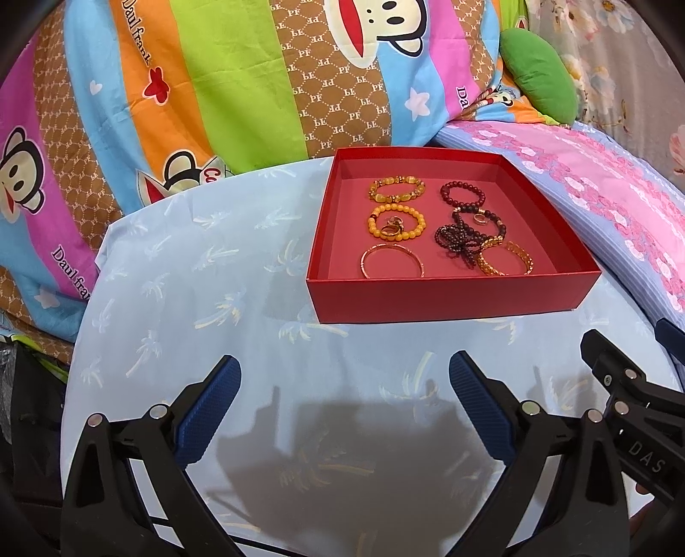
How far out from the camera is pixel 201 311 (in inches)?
8.70

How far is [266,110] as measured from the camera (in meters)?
0.32

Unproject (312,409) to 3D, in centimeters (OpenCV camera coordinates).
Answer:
(-1.9, 8.5, 15.6)

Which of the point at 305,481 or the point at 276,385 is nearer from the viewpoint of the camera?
the point at 305,481

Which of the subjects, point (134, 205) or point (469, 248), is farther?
point (134, 205)

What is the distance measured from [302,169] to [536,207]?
320mm

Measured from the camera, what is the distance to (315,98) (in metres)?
0.32

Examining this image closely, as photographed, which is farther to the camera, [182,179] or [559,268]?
[182,179]

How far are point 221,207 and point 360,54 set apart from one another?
31.4cm

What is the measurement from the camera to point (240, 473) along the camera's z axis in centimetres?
12.6

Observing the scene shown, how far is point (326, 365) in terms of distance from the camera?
0.18 m

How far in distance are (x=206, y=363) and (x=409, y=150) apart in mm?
340

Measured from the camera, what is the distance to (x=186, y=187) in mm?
359

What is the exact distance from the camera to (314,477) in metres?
0.12

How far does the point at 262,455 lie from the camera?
5.30 inches

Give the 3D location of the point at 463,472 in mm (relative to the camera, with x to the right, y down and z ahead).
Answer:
(73, 117, 114)

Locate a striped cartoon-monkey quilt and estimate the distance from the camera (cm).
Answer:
(223,77), 26.2 cm

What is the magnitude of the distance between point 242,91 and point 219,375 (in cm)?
37.6
